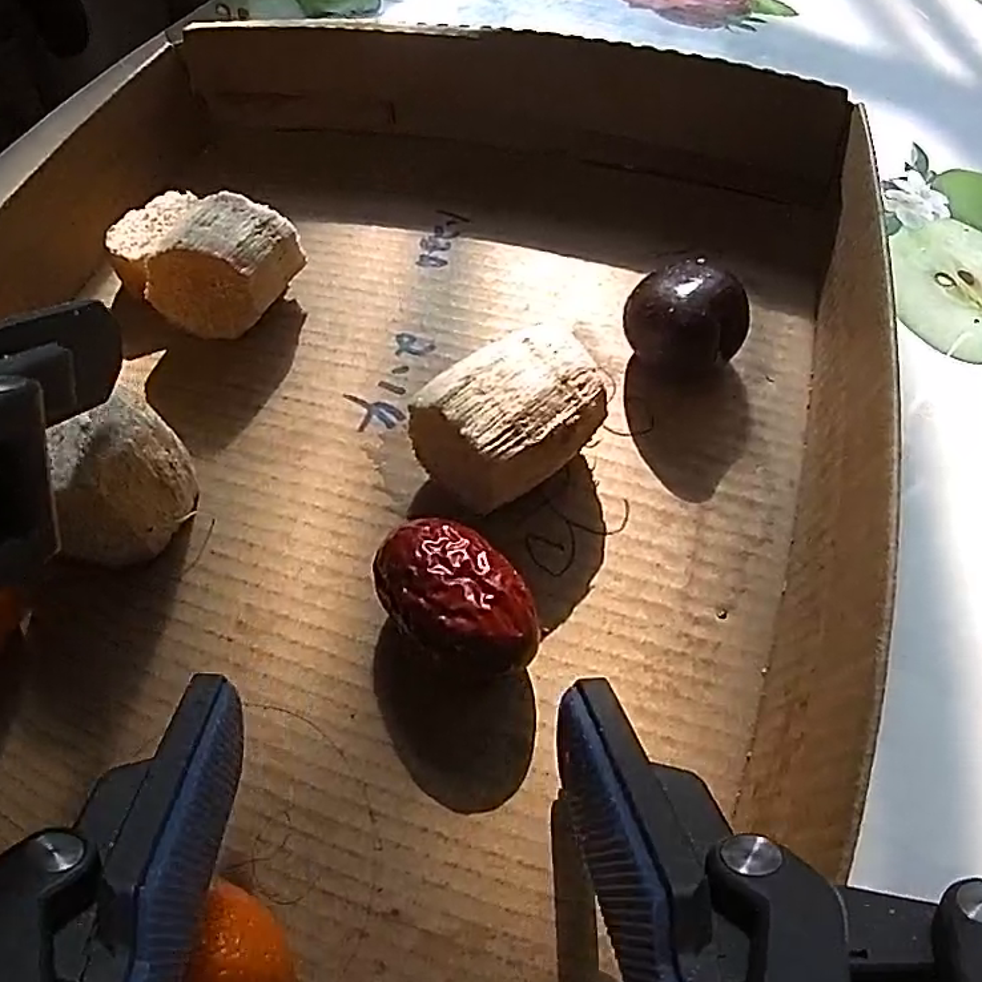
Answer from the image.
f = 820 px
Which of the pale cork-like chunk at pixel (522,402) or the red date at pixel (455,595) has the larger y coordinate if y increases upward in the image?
The pale cork-like chunk
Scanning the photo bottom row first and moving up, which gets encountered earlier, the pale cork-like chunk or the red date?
The red date
